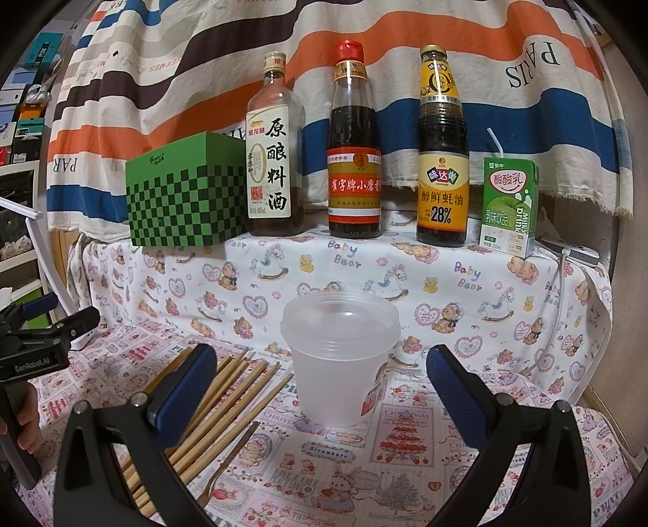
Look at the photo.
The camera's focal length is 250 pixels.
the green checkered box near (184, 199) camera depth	0.248 m
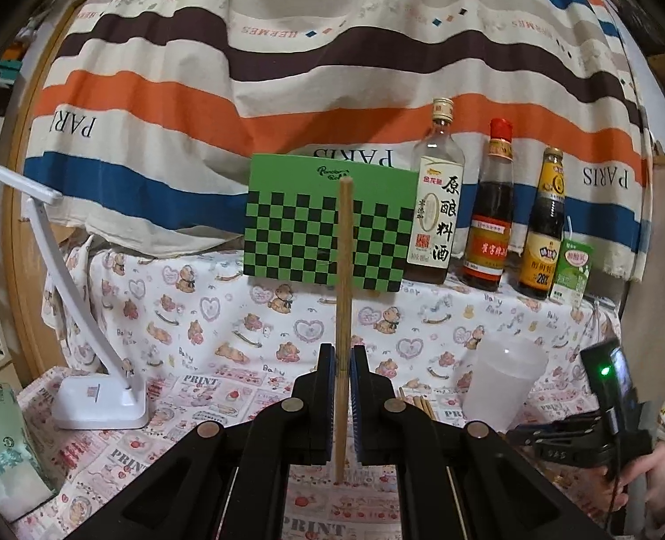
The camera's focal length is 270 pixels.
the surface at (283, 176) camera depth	0.258 m
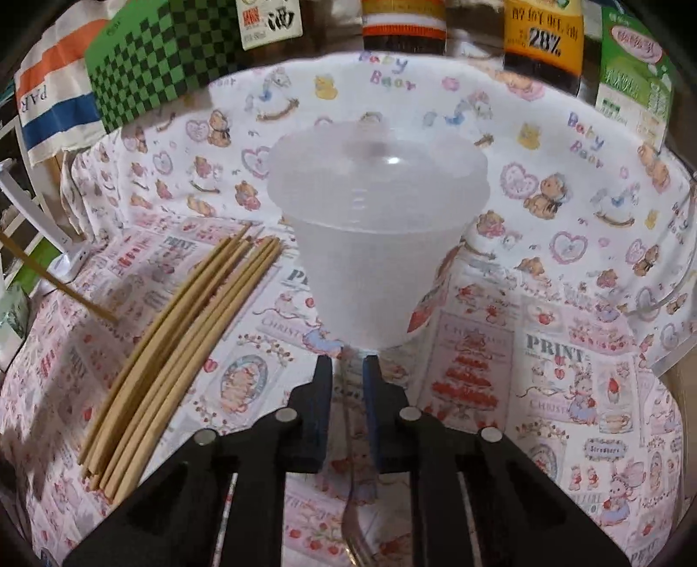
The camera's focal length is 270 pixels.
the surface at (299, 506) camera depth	0.095 m
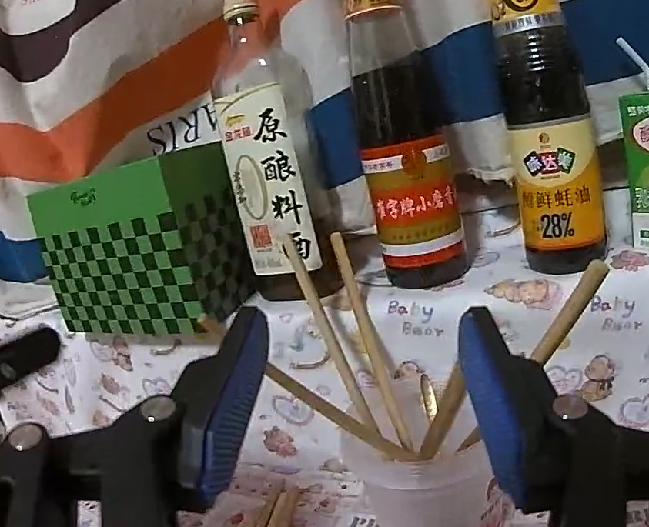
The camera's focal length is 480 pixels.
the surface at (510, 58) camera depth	0.255 m
